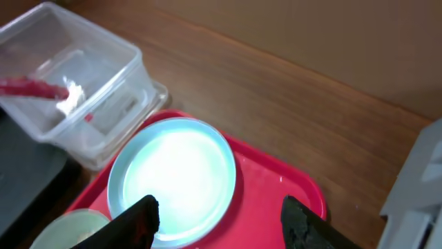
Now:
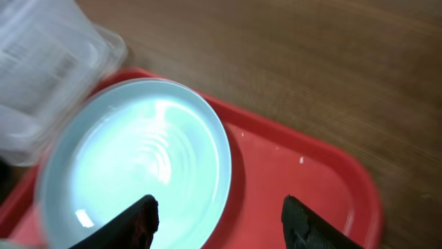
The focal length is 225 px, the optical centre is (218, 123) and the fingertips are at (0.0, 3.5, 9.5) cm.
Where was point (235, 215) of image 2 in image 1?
[235, 213]
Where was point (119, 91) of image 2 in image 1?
[164, 124]
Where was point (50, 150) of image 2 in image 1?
[113, 159]
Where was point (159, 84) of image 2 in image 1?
[192, 122]
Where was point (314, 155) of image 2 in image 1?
[289, 176]
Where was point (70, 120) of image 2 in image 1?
[127, 140]
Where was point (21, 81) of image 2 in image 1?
[105, 113]
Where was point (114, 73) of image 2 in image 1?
[159, 111]
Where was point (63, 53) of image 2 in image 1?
[131, 97]
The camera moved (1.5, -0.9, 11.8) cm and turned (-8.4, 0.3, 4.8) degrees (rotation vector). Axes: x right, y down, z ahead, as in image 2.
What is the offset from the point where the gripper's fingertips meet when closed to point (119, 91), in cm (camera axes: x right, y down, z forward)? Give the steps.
In image 1: (164, 124)
Lens distortion: small
With the camera's turn undone = (164, 124) rotated by (8.4, -0.3, -4.8) degrees = (161, 95)
Disparity in x = 161 - 119 = 42 px
Pixels from centre = 161 - 218 = -57 px
Depth = (focal length * move right - pixels from centre * move ahead) / disparity = (225 * 1.5 - (-57) * 11.8) / 42 = (337.5 - (-672.6)) / 42 = 1010.1 / 42 = 24.1 cm
Right of the camera = (x - centre x) * depth / focal length = (119 - 218) * 24.1 / 225 = -10.6 cm
Down from the camera = (y - centre y) * depth / focal length = (91 - 123) * 24.1 / 225 = -3.4 cm
Offset = (right, down, depth) - fingertips = (-10.6, -3.4, 24.1) - (0.0, 3.5, 9.5) = (-10.6, -6.9, 14.6) cm
Is that point where the fingertips would close? no
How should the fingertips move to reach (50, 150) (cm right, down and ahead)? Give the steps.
In image 1: (113, 159)
Lens distortion: small
With the camera's turn undone = (113, 159) rotated by (8.4, -0.3, -4.8) degrees = (115, 134)
Disparity in x = 115 - 50 = 65 px
Pixels from centre = 115 - 218 = -103 px
Depth = (focal length * move right - pixels from centre * move ahead) / disparity = (225 * 1.5 - (-103) * 11.8) / 65 = (337.5 - (-1215.4)) / 65 = 1552.9 / 65 = 23.9 cm
Right of the camera: about -18.1 cm
Down from the camera: about 2.9 cm
Offset = (right, down, depth) - fingertips = (-18.1, 2.9, 23.9) - (0.0, 3.5, 9.5) = (-18.1, -0.6, 14.4) cm
Is that point where the fingertips would close? no
